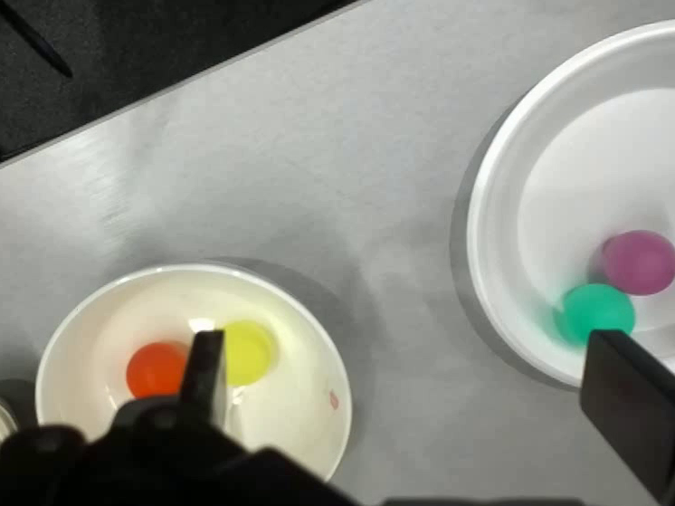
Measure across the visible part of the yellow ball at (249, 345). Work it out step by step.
Physical size ≈ 3.8 cm
Edges: (249, 320), (251, 382)
Size in the image = √((251 − 249)² + (382 − 320)²) = 62 px
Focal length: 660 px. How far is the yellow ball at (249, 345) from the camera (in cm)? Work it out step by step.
Depth = focal length × physical size ÷ size in the image = 660 × 3.8 ÷ 62 = 40.5 cm
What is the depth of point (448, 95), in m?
0.391
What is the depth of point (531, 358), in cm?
41.4
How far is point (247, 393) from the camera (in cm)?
43.9
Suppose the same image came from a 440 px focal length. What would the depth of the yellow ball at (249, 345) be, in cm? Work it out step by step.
Depth = focal length × physical size ÷ size in the image = 440 × 3.8 ÷ 62 = 27.0 cm
